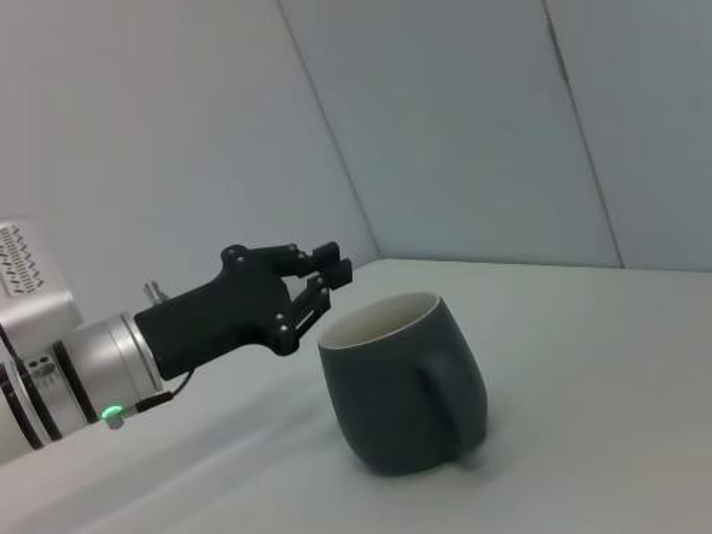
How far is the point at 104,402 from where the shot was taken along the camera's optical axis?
519 mm

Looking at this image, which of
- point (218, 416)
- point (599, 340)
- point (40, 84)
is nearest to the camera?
point (599, 340)

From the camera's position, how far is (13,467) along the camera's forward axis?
2.641 feet

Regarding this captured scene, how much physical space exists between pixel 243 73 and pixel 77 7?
179 mm

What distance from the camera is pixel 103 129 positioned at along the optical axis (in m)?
0.894

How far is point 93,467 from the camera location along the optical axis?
28.64 inches

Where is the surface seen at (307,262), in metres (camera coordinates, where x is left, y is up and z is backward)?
(0.034, 0.003, -0.599)

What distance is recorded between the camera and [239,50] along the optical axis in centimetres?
96.2

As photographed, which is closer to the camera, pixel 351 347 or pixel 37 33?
pixel 351 347

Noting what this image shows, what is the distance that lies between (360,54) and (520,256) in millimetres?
264

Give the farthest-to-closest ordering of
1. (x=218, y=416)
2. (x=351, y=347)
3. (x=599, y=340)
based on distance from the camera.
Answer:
1. (x=218, y=416)
2. (x=599, y=340)
3. (x=351, y=347)

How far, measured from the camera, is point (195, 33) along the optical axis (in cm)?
93.6

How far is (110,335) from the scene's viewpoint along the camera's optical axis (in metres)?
0.525

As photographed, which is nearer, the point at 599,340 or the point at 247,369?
the point at 599,340

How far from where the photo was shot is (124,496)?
64.9 centimetres

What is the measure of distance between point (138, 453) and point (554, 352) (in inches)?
13.88

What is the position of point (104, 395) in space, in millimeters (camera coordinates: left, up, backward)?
(147, -76, -517)

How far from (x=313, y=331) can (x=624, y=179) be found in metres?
0.353

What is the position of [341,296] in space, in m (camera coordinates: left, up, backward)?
(0.016, -0.032, -0.953)

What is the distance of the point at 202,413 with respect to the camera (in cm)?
75.7

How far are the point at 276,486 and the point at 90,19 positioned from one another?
543 mm

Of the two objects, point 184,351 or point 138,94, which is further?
point 138,94

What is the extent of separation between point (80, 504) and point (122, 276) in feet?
0.988
